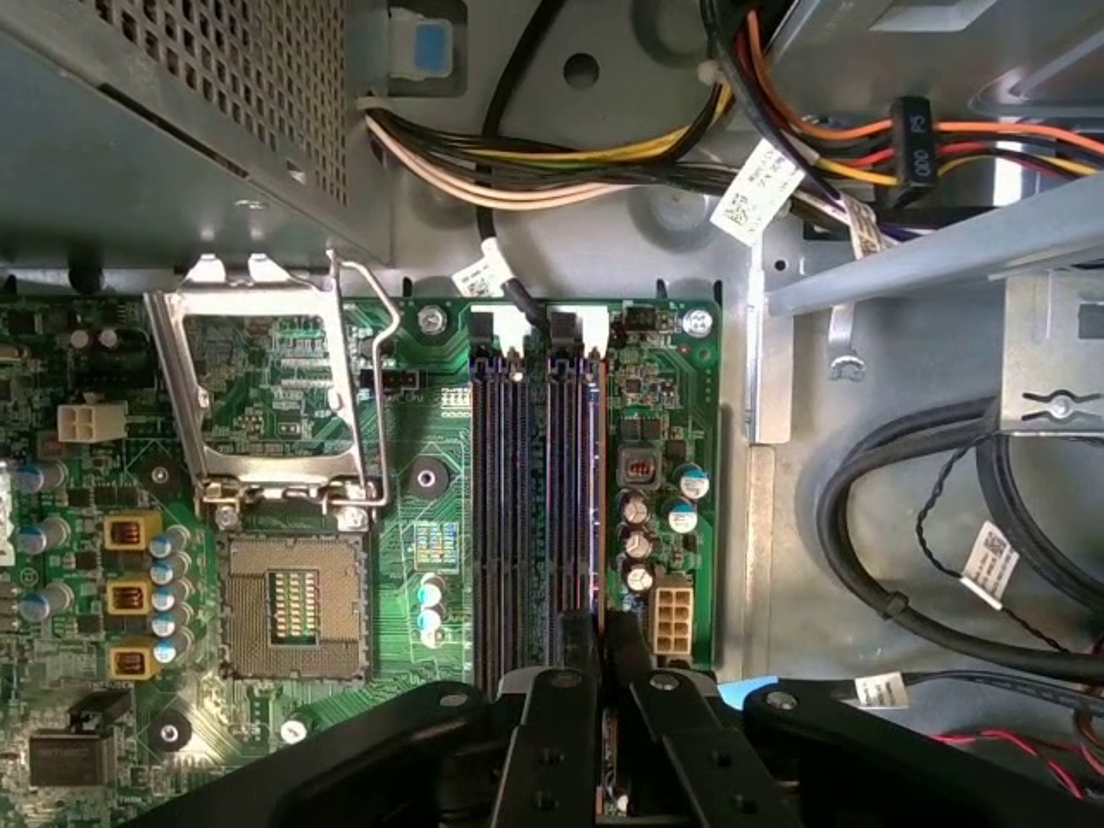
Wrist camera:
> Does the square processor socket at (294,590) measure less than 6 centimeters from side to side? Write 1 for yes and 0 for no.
1
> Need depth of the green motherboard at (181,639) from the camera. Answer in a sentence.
The z-distance from the camera to the green motherboard at (181,639) is 19.0 centimeters.
